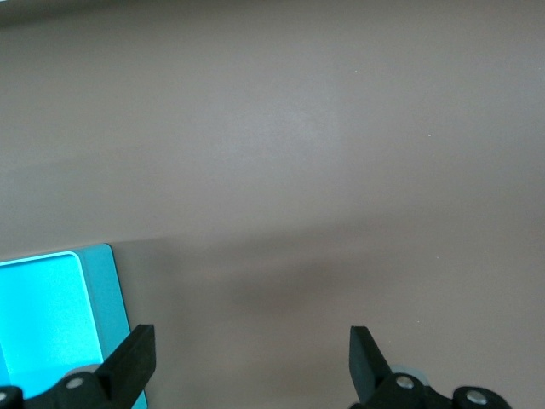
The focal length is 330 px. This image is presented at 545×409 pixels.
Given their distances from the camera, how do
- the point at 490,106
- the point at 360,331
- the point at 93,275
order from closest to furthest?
the point at 360,331 < the point at 93,275 < the point at 490,106

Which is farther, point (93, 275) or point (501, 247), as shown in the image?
point (501, 247)

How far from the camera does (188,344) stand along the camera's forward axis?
55.9 cm

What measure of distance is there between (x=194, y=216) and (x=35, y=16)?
1.287ft

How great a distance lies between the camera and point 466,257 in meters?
0.539

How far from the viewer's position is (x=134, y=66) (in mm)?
513

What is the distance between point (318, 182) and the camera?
20.82 inches

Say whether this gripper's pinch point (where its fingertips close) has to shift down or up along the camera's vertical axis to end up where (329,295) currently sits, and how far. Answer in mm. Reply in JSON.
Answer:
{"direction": "down", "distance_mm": 82}

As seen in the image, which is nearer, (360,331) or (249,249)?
(360,331)

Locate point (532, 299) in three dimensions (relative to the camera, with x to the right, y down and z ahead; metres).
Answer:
(0.429, 0.152, 0.545)

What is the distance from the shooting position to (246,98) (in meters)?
0.516

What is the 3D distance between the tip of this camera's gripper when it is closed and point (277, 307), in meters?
0.400

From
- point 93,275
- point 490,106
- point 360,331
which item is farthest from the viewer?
point 490,106

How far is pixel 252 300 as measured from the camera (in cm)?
55.0

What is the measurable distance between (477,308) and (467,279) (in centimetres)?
5.4

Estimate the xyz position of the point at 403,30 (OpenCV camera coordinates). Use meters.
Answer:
(0.197, -0.274, 0.503)

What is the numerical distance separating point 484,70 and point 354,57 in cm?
20.3

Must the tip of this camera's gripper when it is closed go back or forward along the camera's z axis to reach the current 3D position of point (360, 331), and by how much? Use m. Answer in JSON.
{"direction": "back", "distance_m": 0.022}

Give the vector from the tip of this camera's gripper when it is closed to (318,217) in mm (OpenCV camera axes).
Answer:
(81, -47, 370)

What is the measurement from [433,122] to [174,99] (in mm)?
411

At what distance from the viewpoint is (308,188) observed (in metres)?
0.530

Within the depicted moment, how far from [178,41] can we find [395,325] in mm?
578

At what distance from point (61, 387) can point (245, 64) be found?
496 mm

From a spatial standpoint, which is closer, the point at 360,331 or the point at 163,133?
the point at 360,331

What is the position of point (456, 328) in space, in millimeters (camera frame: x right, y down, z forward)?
(306, 203, 552)

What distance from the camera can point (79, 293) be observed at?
1.779ft

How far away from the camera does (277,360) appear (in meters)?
0.560
